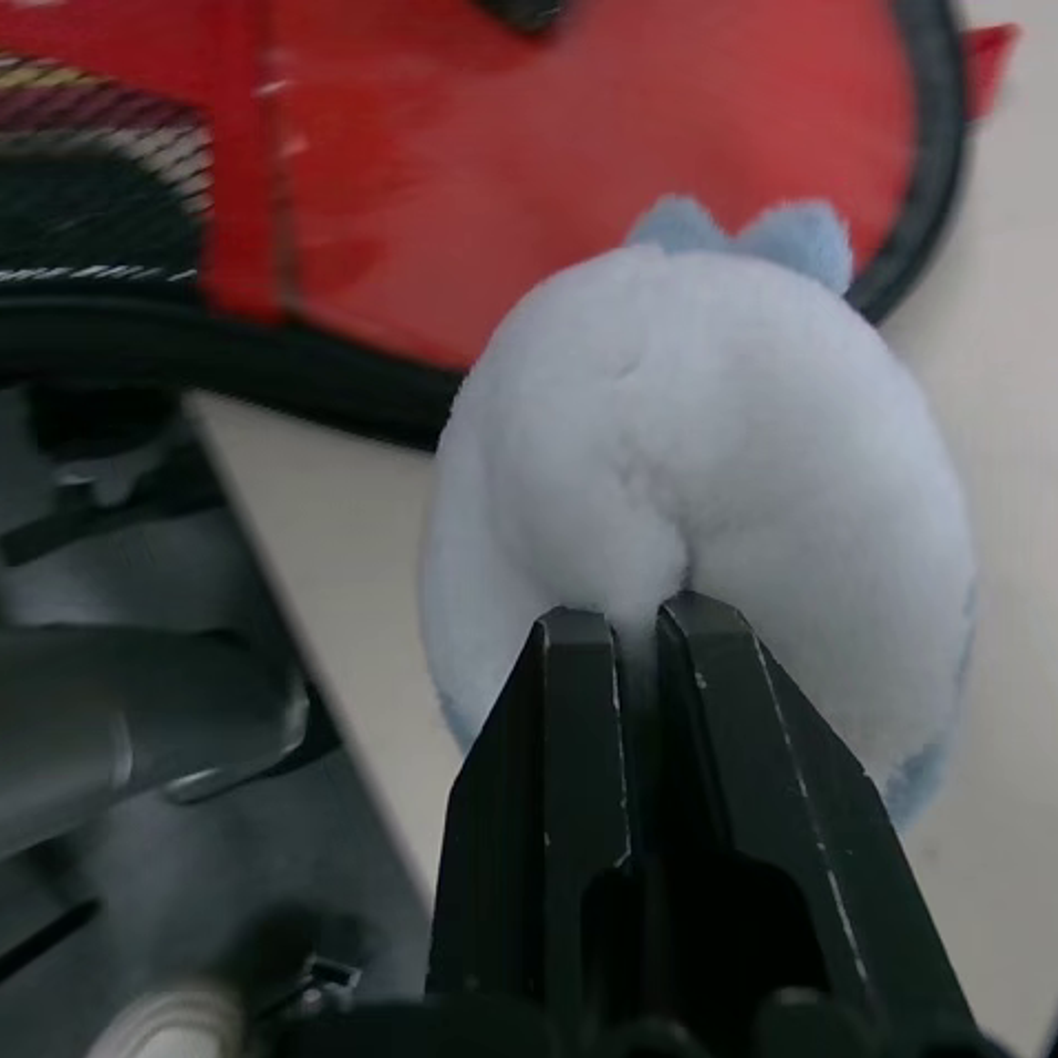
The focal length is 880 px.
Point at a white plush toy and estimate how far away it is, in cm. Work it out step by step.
Pixel: (682, 419)
Edges: (444, 436), (968, 535)
Apparent span = √((968 − 444)² + (535 − 436)²) = 533 px
Physical span ≈ 6.2 cm
Distance = focal length × physical span / apparent span = 880 × 6.2 / 533 = 10.2 cm
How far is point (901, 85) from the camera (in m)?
0.219
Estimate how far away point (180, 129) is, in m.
0.180
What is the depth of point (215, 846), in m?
0.812
